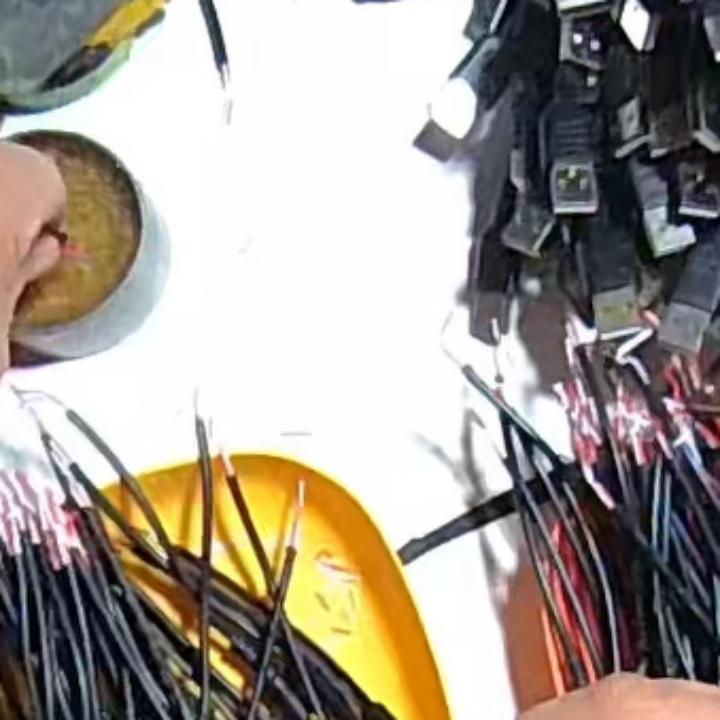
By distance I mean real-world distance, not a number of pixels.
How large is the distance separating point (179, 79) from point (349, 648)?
0.19m

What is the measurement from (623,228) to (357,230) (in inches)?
3.63

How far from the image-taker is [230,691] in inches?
13.86

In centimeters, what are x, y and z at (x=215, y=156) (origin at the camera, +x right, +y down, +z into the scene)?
(-4.5, -6.5, 40.5)

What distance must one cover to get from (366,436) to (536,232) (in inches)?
3.38

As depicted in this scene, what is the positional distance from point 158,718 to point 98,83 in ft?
0.67

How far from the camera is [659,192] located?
0.34m

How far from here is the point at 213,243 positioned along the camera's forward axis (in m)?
0.40

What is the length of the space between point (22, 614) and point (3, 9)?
20.6 centimetres

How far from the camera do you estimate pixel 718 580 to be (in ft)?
1.03

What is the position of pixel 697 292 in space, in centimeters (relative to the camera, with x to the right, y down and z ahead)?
(9.4, -1.9, 32.6)

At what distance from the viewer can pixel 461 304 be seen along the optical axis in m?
0.38

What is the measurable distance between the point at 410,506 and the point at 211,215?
115 millimetres

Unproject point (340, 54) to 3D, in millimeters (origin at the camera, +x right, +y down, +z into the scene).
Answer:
(-5, -98, 407)

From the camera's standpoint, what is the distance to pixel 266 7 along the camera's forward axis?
1.352ft

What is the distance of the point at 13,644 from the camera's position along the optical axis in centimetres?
33.4

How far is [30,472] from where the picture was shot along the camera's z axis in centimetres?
34.3

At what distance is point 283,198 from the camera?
0.40 metres
